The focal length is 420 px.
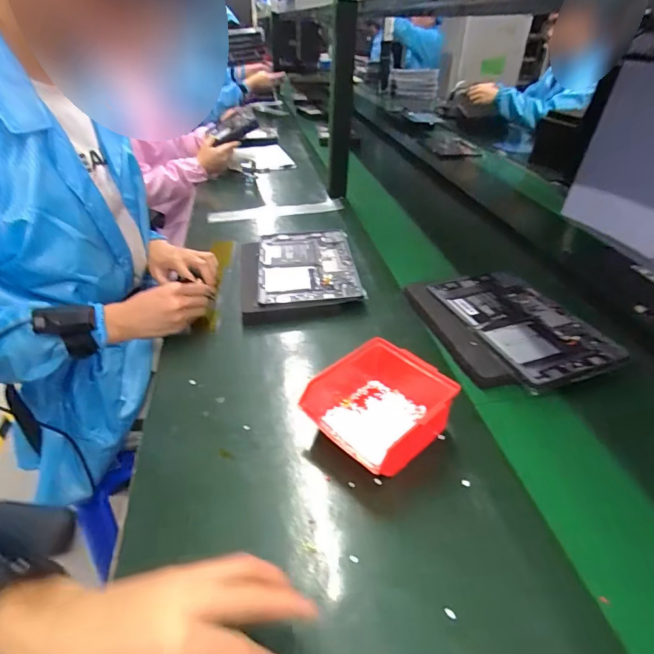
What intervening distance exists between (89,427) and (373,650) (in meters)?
0.552

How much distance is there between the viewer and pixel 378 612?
0.340 metres

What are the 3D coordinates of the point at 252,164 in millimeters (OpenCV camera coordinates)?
(-226, -491, 1276)

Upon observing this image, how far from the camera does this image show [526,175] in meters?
1.351

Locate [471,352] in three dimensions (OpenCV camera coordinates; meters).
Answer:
(0.198, 0.035, 0.581)

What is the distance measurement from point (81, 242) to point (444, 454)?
1.840 ft

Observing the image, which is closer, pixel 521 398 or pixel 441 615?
pixel 441 615

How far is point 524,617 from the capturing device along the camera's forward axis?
33.0 cm

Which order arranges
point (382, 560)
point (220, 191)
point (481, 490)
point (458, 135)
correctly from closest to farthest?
point (382, 560), point (481, 490), point (220, 191), point (458, 135)

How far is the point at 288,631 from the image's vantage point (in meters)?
0.331

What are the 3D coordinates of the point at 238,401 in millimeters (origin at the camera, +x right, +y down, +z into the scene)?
(-110, 92, 525)

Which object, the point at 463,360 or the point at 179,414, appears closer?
the point at 179,414

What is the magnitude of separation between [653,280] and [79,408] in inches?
40.48

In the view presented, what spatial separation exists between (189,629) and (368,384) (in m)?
0.331

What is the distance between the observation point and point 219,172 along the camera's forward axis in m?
1.252

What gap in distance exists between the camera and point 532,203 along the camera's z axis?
1292 millimetres

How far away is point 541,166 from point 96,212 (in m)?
1.292

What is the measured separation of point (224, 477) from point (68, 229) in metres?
0.405

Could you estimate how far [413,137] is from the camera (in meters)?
1.892

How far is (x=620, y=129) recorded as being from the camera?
678 millimetres

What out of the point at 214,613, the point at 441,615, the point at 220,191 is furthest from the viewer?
the point at 220,191

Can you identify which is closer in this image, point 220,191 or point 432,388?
point 432,388

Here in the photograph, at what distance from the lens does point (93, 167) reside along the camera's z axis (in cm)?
62.9
